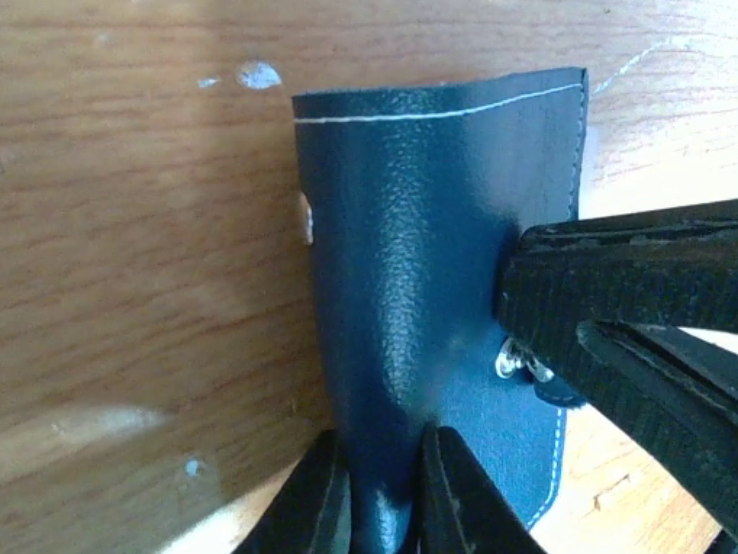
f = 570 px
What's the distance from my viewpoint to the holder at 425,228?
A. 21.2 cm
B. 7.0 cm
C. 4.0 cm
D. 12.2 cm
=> B
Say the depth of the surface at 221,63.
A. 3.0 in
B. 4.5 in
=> A
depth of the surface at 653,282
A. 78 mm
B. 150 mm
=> A
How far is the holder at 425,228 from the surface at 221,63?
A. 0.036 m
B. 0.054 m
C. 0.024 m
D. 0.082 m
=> A
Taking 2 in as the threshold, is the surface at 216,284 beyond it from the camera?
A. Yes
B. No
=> A
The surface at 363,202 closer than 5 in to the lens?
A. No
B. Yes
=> B
